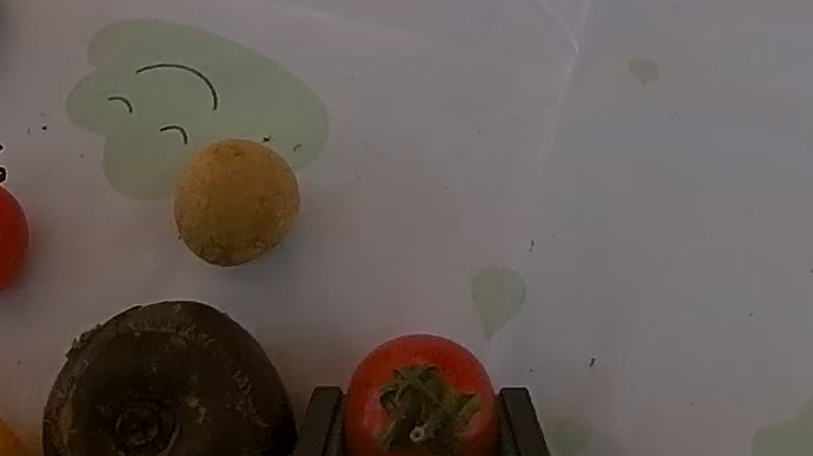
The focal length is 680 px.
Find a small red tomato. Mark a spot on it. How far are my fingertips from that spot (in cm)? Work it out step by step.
Where the fingertips would meet: pixel (424, 414), depth ≈ 12.9 cm
Small red tomato: pixel (418, 415), depth ≈ 10.1 cm
Ahead = object depth − fingertip depth = 10.1 − 12.9 = -2.8 cm
Right of the fingertips ≈ -0.1 cm
Down from the fingertips ≈ -0.8 cm
Distance = √(ahead² + right² + down²) = √((-2.8)² + (-0.1)² + (-0.8)²) = 2.9 cm
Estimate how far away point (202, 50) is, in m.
0.153
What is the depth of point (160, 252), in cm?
13.5
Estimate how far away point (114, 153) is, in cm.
14.4
